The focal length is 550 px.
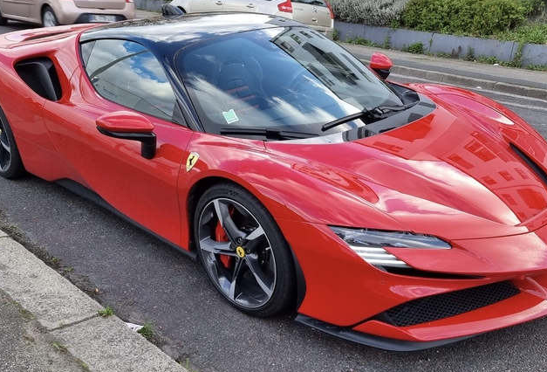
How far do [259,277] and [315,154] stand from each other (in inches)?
23.7

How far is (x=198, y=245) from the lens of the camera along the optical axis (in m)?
2.71

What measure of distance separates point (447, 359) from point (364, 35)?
1110cm

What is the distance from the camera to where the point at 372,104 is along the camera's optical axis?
2.97 metres

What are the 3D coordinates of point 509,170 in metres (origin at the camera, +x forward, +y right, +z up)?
(2.52, 1.08, 0.07)

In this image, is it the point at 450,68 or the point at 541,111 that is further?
the point at 450,68

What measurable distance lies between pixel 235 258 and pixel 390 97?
133 cm

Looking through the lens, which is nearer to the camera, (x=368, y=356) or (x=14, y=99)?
(x=368, y=356)

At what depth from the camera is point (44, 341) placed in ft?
7.45

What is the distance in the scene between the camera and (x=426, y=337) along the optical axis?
202 centimetres

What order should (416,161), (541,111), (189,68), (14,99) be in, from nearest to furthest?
1. (416,161)
2. (189,68)
3. (14,99)
4. (541,111)

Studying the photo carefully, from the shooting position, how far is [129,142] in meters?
2.89

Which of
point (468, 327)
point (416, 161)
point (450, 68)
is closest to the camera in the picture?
point (468, 327)

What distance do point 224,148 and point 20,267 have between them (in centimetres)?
127

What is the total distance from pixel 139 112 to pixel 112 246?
827 millimetres

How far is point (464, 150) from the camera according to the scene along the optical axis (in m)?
2.60

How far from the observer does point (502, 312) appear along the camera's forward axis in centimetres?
209

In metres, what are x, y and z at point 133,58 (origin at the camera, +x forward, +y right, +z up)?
(3.09, -0.79, 0.72)

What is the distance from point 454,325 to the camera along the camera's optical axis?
6.73 ft

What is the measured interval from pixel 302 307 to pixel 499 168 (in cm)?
111

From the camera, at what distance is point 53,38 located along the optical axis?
3810mm

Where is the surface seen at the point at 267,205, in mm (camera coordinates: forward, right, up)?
(2283, -25, -82)
